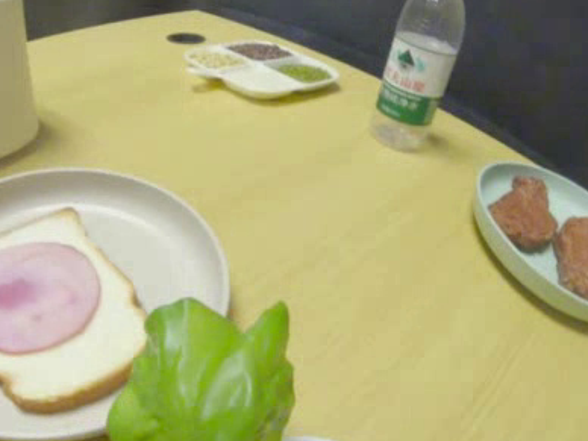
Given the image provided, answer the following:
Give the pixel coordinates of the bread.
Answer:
(35, 305)

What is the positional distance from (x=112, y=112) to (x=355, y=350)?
351 mm

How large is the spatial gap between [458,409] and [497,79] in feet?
1.823

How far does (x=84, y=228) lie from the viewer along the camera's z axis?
0.299 metres

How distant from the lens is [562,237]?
1.341 feet

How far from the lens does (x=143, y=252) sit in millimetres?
306

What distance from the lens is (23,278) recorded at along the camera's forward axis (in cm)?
25.1

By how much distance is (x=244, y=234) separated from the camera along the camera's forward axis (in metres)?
0.356

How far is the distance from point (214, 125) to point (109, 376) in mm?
321

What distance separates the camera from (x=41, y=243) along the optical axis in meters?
0.274

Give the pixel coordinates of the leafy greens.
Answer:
[206, 394]

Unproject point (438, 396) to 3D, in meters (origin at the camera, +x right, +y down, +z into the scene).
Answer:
(0.091, 0.118, 0.276)

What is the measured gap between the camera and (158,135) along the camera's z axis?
1.451 ft

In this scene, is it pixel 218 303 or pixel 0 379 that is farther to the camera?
pixel 218 303

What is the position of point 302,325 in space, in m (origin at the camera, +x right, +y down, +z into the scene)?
(0.006, 0.073, 0.301)

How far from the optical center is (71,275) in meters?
0.261

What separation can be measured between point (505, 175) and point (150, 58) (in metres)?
0.449

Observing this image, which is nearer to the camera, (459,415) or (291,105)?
(459,415)

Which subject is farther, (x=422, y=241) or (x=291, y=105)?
(x=291, y=105)
